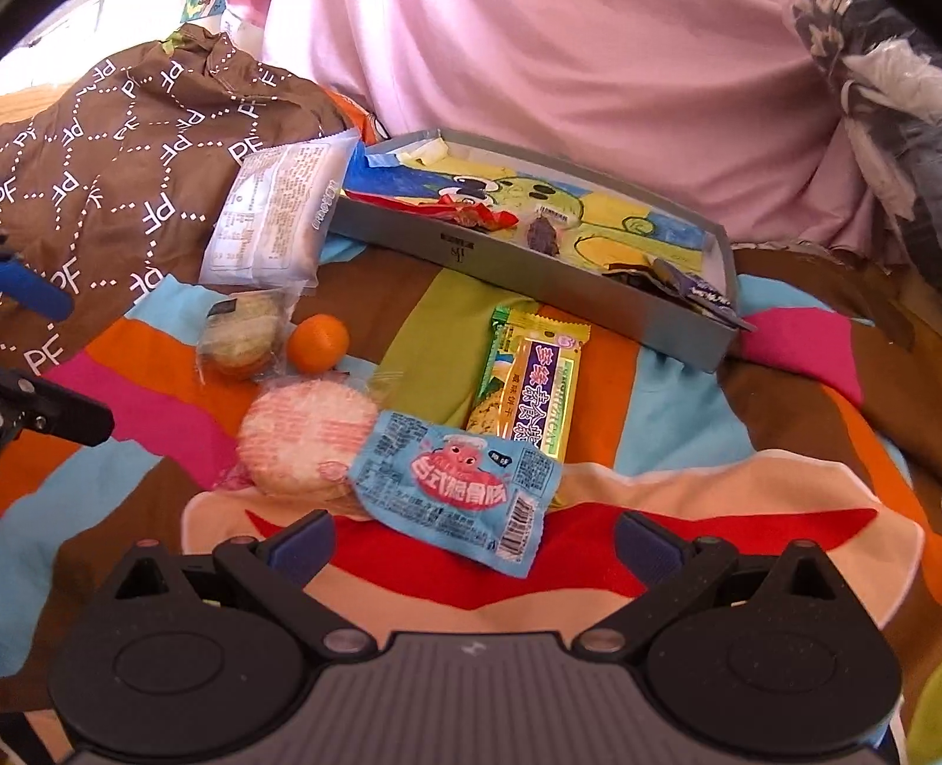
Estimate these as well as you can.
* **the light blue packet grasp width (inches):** 2.1
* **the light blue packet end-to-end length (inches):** 3.4
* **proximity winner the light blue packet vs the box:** light blue packet
